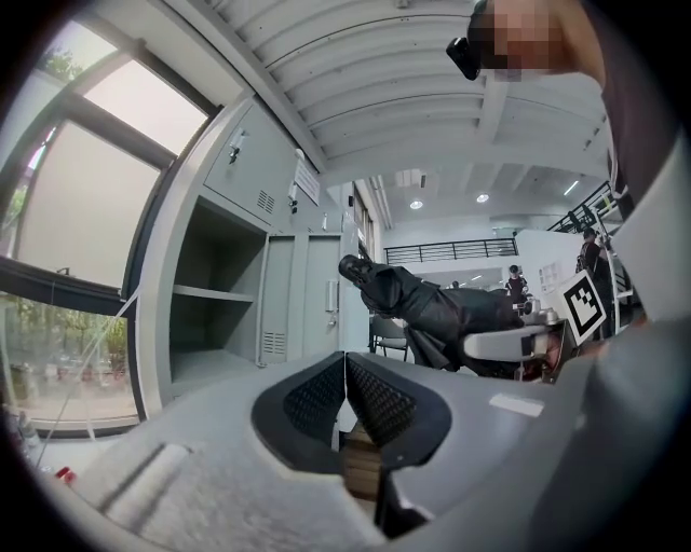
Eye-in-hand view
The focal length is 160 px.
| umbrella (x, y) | <432, 314> |
